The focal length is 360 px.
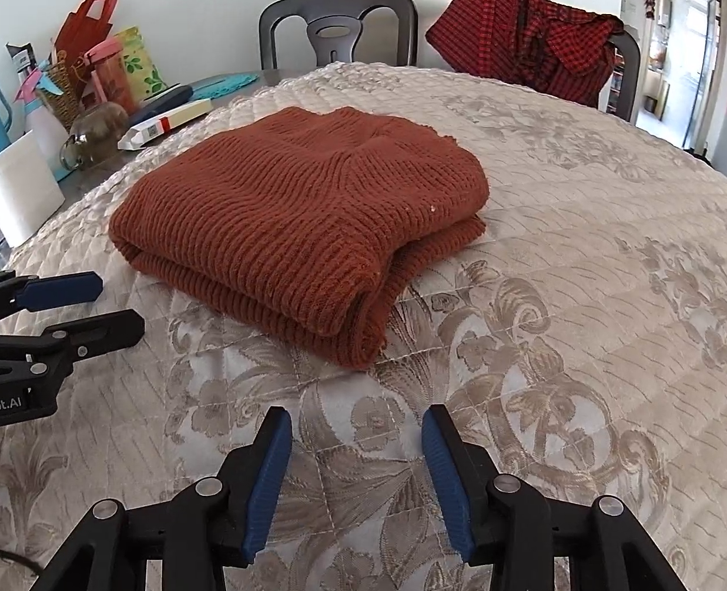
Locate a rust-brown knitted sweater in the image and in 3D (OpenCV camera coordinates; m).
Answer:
(310, 213), at (-0.019, -0.030, 0.132)

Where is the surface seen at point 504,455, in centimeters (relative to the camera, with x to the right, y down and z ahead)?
(4.8, 5.2, 10.6)

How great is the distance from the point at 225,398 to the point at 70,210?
299mm

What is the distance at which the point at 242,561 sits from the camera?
0.056m

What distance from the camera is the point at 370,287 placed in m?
0.116

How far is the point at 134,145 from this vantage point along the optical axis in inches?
13.97

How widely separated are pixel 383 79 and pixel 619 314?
0.443 m

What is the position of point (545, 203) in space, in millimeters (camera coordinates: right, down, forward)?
(117, -61, 209)

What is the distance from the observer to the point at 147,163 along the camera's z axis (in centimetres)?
30.4

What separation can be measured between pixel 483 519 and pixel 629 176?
31.8 cm

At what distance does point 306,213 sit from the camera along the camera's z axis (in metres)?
0.133

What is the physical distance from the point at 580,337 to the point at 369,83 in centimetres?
43.0

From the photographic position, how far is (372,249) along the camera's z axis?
4.78 inches

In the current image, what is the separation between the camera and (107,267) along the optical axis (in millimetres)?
189

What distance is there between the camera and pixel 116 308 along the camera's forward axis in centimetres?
16.4

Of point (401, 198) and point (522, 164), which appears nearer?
point (401, 198)

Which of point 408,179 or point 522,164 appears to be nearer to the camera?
point 408,179

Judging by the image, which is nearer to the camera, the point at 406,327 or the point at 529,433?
the point at 529,433
